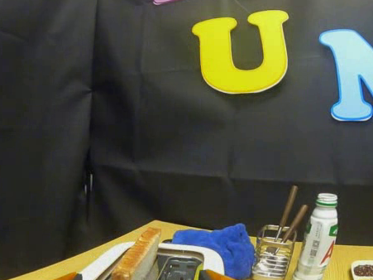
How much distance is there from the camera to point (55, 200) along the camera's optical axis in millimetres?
876

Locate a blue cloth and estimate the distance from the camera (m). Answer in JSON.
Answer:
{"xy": [222, 245], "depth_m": 0.504}

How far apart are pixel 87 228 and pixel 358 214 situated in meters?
0.998

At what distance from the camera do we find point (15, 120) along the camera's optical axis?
0.738 m

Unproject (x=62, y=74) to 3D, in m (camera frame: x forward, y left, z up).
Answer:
(0.906, 0.447, 0.293)

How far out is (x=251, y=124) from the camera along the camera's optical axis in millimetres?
756

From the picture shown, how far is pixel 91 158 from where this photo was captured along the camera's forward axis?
1032 millimetres

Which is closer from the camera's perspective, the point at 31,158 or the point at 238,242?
the point at 238,242

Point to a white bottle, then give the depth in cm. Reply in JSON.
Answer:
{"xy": [318, 244], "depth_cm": 39.8}

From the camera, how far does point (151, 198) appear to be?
0.891m

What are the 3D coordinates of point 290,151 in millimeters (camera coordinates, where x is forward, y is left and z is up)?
(694, -282, -30)

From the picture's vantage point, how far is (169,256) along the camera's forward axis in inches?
9.57

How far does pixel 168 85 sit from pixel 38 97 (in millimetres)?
444

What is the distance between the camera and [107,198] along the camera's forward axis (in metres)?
0.989

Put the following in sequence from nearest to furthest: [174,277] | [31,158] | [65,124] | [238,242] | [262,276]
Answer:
[174,277] → [262,276] → [238,242] → [31,158] → [65,124]

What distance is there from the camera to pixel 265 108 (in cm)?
74.0

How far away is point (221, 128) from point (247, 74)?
0.654 feet

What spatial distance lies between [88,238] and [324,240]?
94.7 centimetres

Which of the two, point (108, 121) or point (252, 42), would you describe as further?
point (108, 121)
